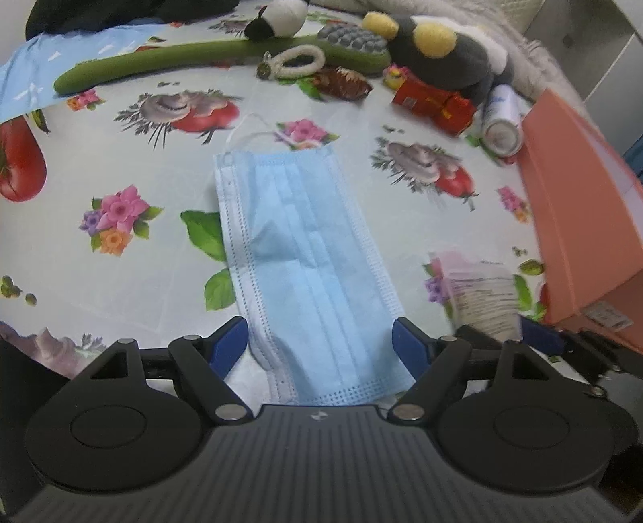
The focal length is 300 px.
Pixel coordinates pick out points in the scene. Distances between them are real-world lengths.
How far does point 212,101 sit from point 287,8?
0.15 m

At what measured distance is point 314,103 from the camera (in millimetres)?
294

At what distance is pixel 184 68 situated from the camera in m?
0.28

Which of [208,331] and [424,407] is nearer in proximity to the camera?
[424,407]

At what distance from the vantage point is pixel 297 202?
0.666ft

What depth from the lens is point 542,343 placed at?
0.16 meters

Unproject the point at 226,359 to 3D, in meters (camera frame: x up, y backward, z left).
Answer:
(-0.046, -0.118, 0.040)

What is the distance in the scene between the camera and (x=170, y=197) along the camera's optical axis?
0.19 metres

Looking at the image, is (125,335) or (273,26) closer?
(125,335)

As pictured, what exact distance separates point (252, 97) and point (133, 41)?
10.08 inches

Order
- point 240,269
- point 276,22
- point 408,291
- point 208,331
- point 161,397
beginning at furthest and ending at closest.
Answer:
1. point 276,22
2. point 408,291
3. point 240,269
4. point 208,331
5. point 161,397

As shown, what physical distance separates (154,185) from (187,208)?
3.6 cm

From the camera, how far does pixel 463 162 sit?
31.4 cm

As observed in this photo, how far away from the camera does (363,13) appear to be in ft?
1.74

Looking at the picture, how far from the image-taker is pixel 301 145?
25.3 cm

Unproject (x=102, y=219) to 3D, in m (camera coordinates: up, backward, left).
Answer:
(0.022, -0.168, 0.152)

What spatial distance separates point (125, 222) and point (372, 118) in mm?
265

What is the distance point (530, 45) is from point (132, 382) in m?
1.51

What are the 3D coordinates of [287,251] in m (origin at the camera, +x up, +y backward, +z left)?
(0.000, -0.187, 0.021)

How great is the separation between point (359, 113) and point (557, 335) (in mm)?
285

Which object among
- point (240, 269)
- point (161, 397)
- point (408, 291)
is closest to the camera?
point (161, 397)

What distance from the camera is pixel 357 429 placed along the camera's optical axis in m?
0.05

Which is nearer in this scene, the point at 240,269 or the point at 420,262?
the point at 240,269
